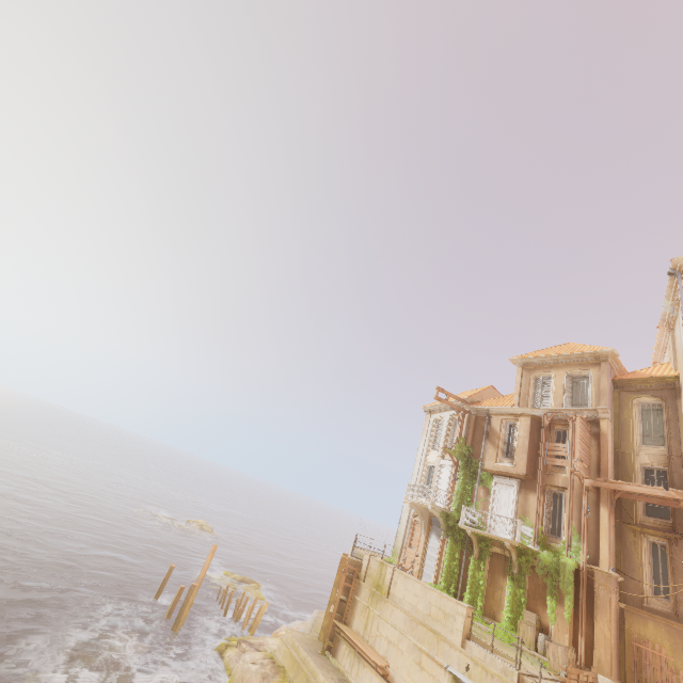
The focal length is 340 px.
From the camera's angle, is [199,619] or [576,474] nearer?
[576,474]

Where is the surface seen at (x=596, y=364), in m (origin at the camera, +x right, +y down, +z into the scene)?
(16.29, 1.47, 21.86)

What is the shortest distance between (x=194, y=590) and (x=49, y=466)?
64.3 m

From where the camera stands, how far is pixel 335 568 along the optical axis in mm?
71500

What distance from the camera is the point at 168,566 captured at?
37.2 meters

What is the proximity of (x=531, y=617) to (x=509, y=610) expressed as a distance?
1.20m

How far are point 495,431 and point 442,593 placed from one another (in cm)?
1112

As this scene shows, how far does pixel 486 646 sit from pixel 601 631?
567 cm

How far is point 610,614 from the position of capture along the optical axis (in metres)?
15.8

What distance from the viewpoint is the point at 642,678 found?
15148 mm

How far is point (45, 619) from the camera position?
2073 cm

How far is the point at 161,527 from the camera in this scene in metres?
51.2

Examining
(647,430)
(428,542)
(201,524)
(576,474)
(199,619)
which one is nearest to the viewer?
(576,474)

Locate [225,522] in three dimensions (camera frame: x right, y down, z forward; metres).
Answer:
(-26.38, 41.22, 77.81)

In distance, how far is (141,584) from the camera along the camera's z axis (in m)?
30.4

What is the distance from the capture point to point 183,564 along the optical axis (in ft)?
130

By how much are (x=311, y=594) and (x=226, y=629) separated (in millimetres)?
21680

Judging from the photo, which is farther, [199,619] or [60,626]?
[199,619]

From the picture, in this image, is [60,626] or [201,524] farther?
[201,524]

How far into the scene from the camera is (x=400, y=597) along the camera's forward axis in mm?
18406

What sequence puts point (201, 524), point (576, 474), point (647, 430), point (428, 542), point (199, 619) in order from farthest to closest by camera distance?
point (201, 524) → point (199, 619) → point (428, 542) → point (647, 430) → point (576, 474)

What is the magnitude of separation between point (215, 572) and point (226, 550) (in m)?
13.8

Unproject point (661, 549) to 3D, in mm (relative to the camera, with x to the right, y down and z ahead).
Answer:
(16174, 10504, 17281)
